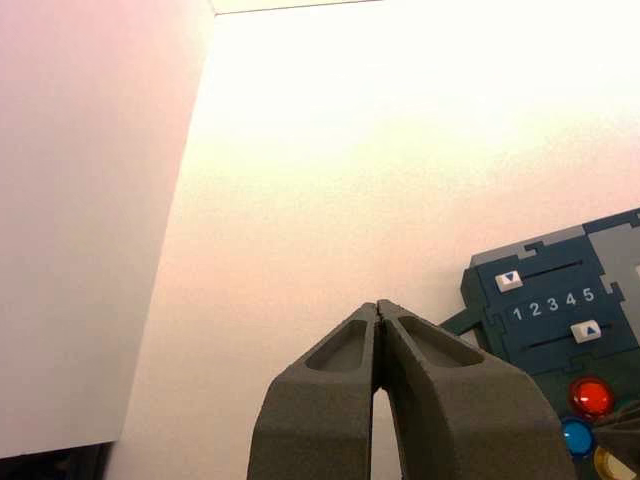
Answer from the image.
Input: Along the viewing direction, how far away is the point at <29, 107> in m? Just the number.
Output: 0.39
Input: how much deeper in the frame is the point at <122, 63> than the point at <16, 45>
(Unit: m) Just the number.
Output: 0.12
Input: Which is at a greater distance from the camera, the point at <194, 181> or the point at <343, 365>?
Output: point at <194, 181>
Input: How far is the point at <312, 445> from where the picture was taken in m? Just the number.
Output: 0.07
